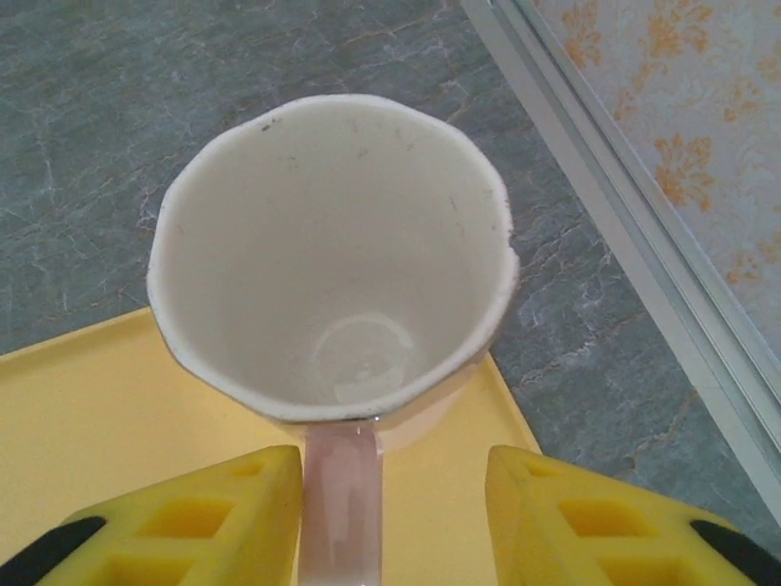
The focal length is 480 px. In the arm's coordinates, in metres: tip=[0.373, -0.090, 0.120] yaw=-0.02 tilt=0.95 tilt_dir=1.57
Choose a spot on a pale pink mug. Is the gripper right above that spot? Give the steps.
Pale pink mug: at (331, 269)
Going straight down, the gripper lands at: (401, 507)
Error right in the picture ~ -0.021 m
Error up in the picture ~ 0.061 m
Picture right, in the arm's axes = (cos(yaw), sin(yaw)) = (cos(-0.02), sin(-0.02)) = (1.000, -0.020)
Picture up, in the arm's axes = (-sin(yaw), cos(yaw)) = (0.020, 1.000)
Move = error right * picture right + error up * picture up = -0.021 * (1.000, -0.020) + 0.061 * (0.020, 1.000) = (-0.020, 0.061) m
New position = tip + move = (0.373, -0.090) + (-0.020, 0.061) = (0.353, -0.029) m
Distance to move = sqrt((-0.020)**2 + 0.061**2) = 0.064 m
Lined up (within 0.02 m)? 0.064 >= 0.02, so no
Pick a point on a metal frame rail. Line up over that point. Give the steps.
Metal frame rail: at (633, 232)
Going straight down, the gripper lands at: (401, 507)
Error right in the picture ~ 0.134 m
Error up in the picture ~ 0.148 m
Picture right, in the arm's axes = (cos(yaw), sin(yaw)) = (cos(-0.02), sin(-0.02)) = (1.000, -0.020)
Picture up, in the arm's axes = (-sin(yaw), cos(yaw)) = (0.020, 1.000)
Move = error right * picture right + error up * picture up = 0.134 * (1.000, -0.020) + 0.148 * (0.020, 1.000) = (0.137, 0.145) m
New position = tip + move = (0.373, -0.090) + (0.137, 0.145) = (0.510, 0.055) m
Distance to move = sqrt(0.137**2 + 0.145**2) = 0.199 m
Already lined up (within 0.02 m)? 0.199 >= 0.02, so no
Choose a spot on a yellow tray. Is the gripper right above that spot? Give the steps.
Yellow tray: at (75, 402)
Going straight down, the gripper lands at: (401, 507)
Error right in the picture ~ -0.139 m
Error up in the picture ~ 0.040 m
Picture right, in the arm's axes = (cos(yaw), sin(yaw)) = (cos(-0.02), sin(-0.02)) = (1.000, -0.020)
Picture up, in the arm's axes = (-sin(yaw), cos(yaw)) = (0.020, 1.000)
Move = error right * picture right + error up * picture up = -0.139 * (1.000, -0.020) + 0.040 * (0.020, 1.000) = (-0.138, 0.043) m
New position = tip + move = (0.373, -0.090) + (-0.138, 0.043) = (0.235, -0.047) m
Distance to move = sqrt((-0.138)**2 + 0.043**2) = 0.145 m
Lined up (within 0.02 m)? 0.145 >= 0.02, so no
